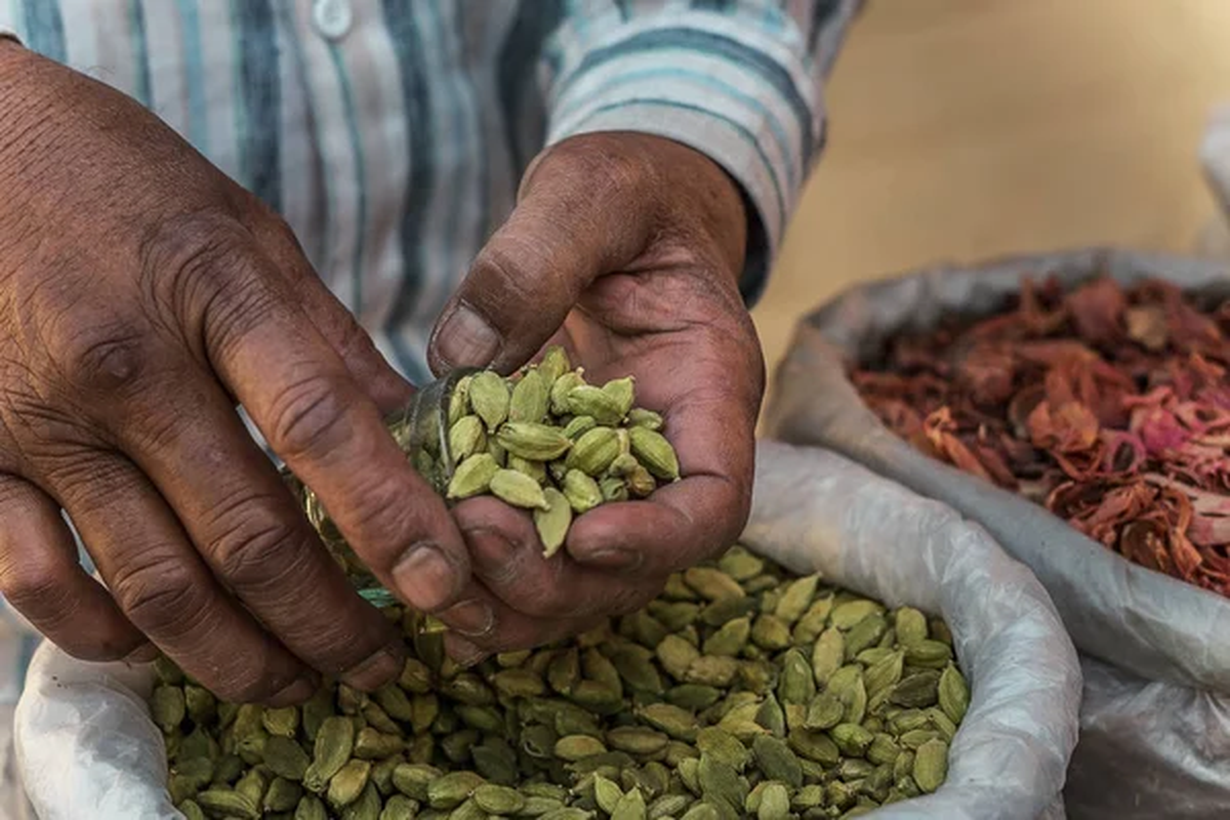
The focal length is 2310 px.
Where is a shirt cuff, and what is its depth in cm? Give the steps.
Pixel: (708, 113)
Edge pixels: (591, 50), (804, 169)
Span in the image = sqrt((804 - 591)^2 + (169 - 50)^2) = 244 px
True span: about 7.1 cm
Distance = focal length * true span / span in the image = 2310 * 7.1 / 244 = 67.2 cm
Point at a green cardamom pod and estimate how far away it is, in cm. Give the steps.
Pixel: (331, 753)
Edge pixels: (312, 790), (345, 718)
Span in the image = sqrt((345 - 312)^2 + (790 - 718)^2) = 79 px
True span: about 2.0 cm
Distance = focal length * true span / span in the image = 2310 * 2.0 / 79 = 58.5 cm
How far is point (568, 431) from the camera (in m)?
0.557
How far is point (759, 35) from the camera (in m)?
0.680
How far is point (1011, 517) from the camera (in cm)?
65.0
